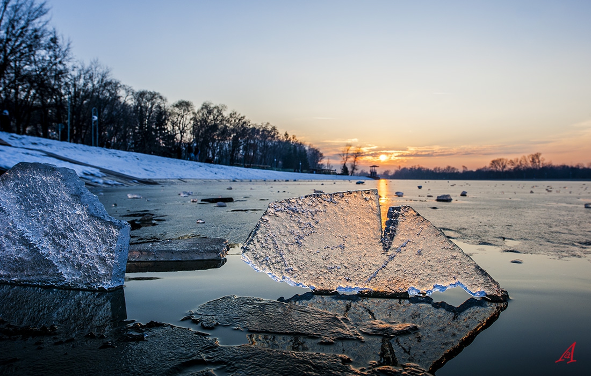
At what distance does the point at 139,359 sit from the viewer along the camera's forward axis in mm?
1067

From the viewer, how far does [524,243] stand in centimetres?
300

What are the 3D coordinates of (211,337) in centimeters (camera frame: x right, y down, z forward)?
(-30, 54, 123)

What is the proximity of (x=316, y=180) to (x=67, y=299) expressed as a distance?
41014mm

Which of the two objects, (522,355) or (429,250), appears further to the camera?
(429,250)

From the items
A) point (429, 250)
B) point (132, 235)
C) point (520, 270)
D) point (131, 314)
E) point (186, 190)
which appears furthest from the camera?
point (186, 190)

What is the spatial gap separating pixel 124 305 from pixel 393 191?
1262 cm

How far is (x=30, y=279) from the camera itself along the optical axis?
1810 millimetres

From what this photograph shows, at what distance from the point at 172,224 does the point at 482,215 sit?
14.9 ft

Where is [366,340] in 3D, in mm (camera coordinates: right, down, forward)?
(251, 536, 1203)

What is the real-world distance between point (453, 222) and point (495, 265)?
2.21 m

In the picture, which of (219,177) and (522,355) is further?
(219,177)

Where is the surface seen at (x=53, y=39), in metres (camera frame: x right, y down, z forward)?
(-16.34, -10.03, 23.06)

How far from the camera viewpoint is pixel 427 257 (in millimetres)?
1753

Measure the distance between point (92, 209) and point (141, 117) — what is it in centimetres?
5221

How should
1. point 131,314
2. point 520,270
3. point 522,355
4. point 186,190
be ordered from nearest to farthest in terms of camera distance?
point 522,355 → point 131,314 → point 520,270 → point 186,190

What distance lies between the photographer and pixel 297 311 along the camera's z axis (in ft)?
4.81

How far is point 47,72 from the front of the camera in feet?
76.8

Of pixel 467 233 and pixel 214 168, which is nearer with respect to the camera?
pixel 467 233

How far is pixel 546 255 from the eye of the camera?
253cm

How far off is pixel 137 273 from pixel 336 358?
4.72 ft

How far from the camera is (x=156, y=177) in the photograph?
1903cm

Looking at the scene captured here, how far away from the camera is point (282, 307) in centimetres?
151
